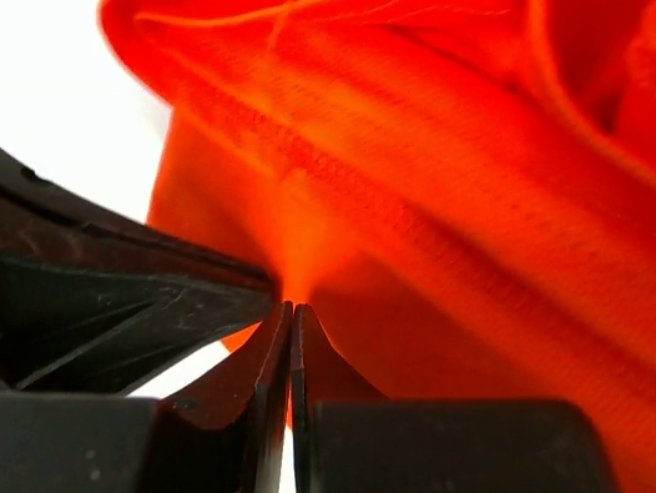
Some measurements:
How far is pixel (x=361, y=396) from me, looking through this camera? 8.1 cm
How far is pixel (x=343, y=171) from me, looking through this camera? 11.3 cm
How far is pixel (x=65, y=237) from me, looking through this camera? 12.7 cm
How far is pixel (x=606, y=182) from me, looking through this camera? 7.9 cm
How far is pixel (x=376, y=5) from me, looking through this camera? 9.7 cm
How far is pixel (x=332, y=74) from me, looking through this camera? 11.4 cm
